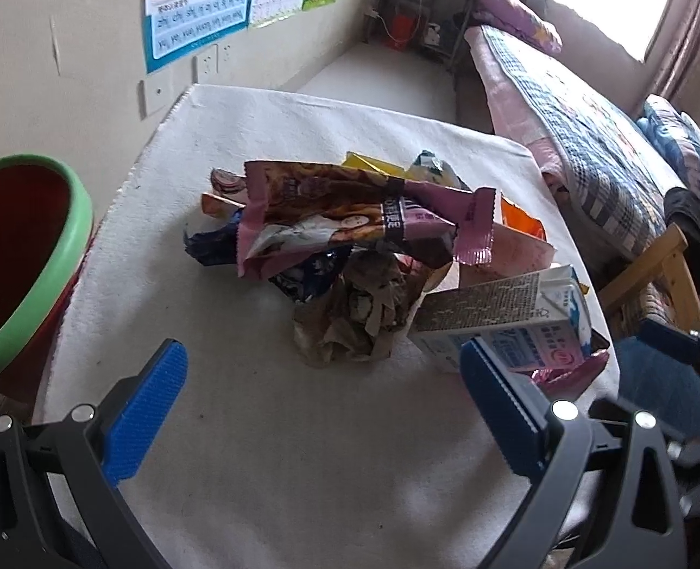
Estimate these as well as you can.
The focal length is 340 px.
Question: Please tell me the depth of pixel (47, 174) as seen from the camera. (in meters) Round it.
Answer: Approx. 0.21 meters.

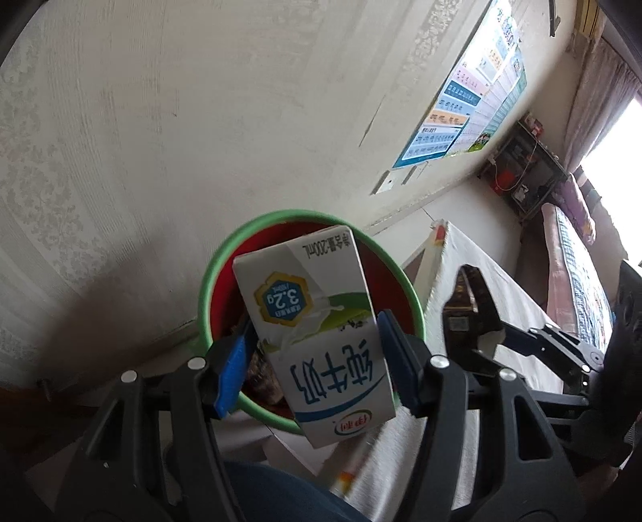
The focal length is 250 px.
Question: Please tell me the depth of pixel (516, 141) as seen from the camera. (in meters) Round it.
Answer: Approx. 1.63 meters.

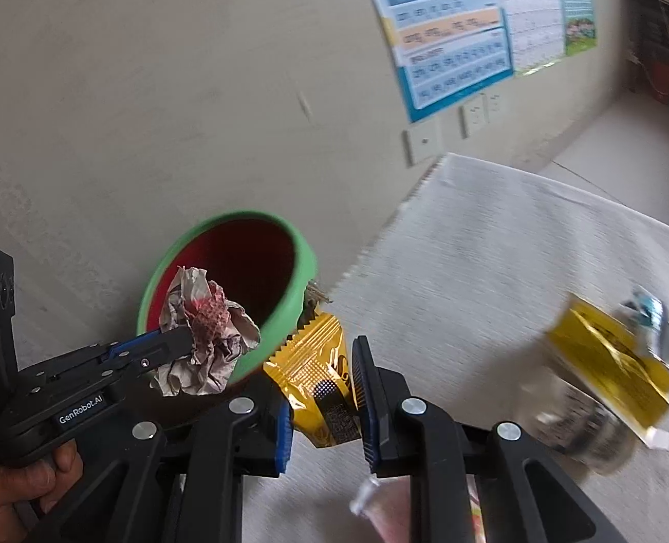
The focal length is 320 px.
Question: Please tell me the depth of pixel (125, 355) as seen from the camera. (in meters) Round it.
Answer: Approx. 0.14 meters.

